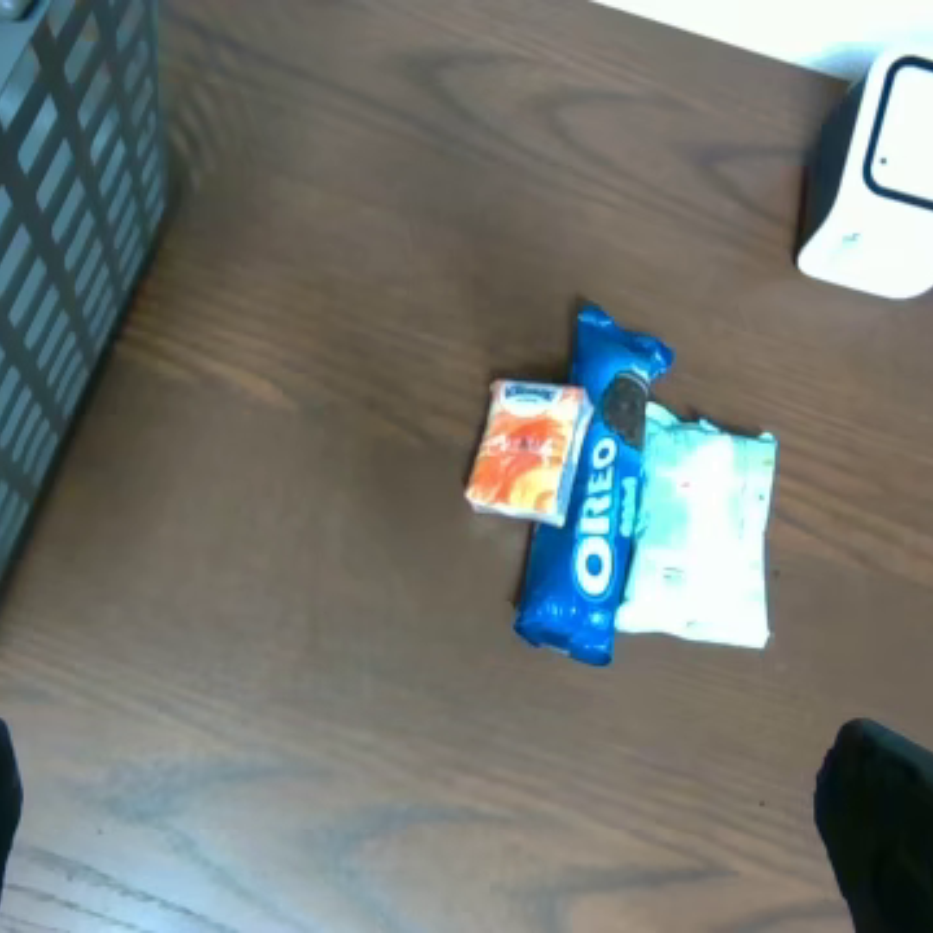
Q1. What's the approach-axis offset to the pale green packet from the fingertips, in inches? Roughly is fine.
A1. 13 inches.

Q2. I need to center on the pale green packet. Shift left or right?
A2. Right.

